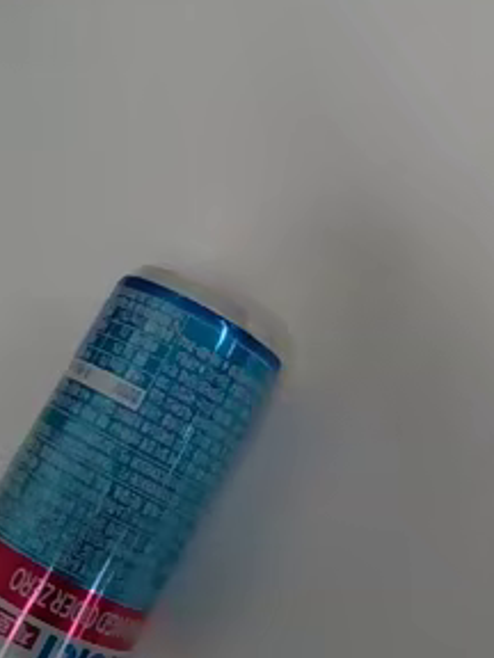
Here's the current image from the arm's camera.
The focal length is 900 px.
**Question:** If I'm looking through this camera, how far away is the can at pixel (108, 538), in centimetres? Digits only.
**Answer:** 22.5

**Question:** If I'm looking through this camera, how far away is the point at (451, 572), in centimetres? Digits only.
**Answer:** 24.9

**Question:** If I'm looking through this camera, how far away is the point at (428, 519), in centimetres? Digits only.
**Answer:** 25.5

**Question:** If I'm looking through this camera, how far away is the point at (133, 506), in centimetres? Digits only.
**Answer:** 22.7

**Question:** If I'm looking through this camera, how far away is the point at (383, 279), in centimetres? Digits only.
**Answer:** 28.2

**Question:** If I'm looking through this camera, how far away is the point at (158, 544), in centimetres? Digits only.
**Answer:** 23.4

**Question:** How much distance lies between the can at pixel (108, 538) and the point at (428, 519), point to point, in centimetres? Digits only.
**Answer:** 9.1

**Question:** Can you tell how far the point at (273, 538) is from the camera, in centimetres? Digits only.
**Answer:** 26.4

